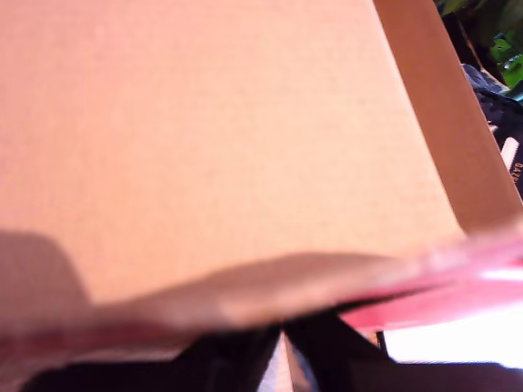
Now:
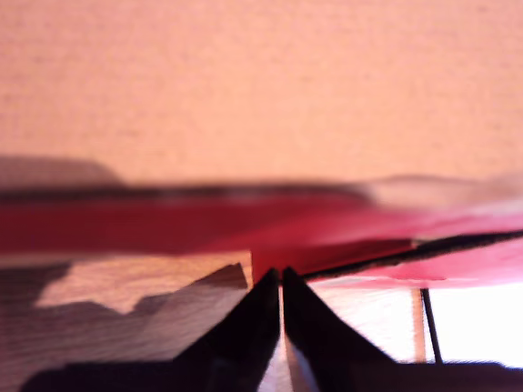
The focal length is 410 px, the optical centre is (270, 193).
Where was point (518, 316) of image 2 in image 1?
[476, 349]
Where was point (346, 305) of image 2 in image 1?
hidden
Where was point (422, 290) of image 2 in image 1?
[376, 333]
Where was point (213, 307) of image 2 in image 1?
hidden
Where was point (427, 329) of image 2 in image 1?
hidden
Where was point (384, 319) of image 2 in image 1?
hidden
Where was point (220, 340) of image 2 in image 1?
on the gripper
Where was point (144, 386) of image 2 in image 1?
on the gripper
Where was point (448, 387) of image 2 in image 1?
on the gripper
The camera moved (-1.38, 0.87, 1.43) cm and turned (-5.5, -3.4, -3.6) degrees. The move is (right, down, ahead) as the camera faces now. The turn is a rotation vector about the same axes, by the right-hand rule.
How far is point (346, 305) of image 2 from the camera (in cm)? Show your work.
In image 1: hidden, so can't triangulate
Depth by eye: about 19.7 cm
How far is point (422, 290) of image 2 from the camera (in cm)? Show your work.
In image 1: (376, 333)
Lens distortion: small
Corrected for the turn = (376, 333) rotated by (5.5, 3.4, 3.6) degrees = (391, 299)
Parallax in x = 391 - 422 = -31 px
Pixels from centre = 391 - 270 = 121 px
Depth = (focal length * move right - pixels from centre * move ahead) / parallax = (410 * (-1.38) - 121 * 1.43) / (-31) = (-565.8 - 173.03) / (-31) = -738.83 / (-31) = 23.8 cm
